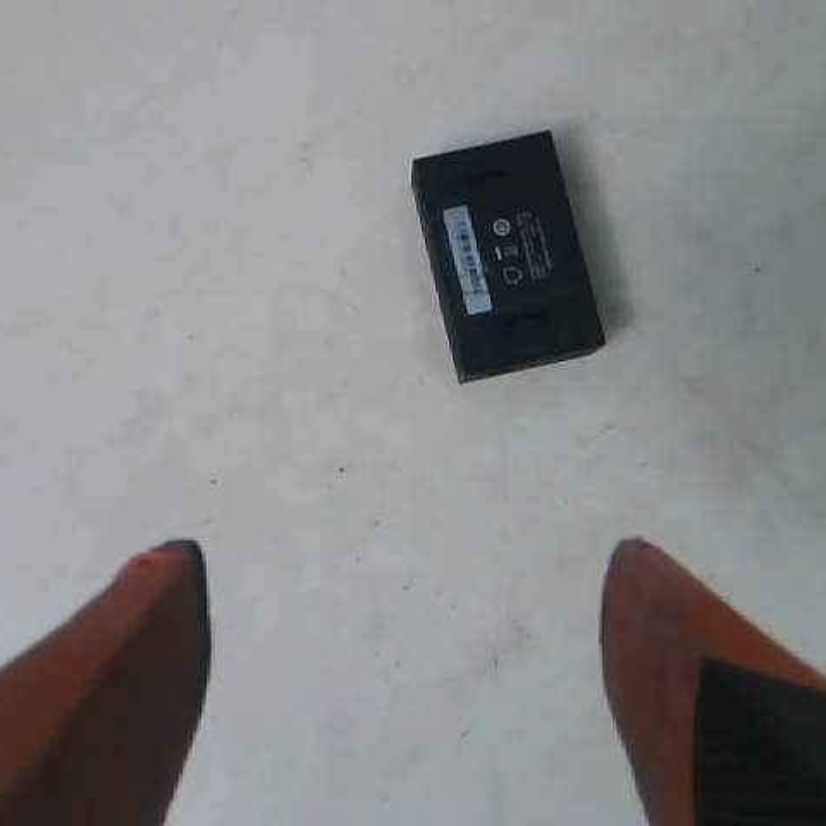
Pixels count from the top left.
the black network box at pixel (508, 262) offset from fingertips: right by 4 centimetres, up by 0 centimetres, forward by 20 centimetres
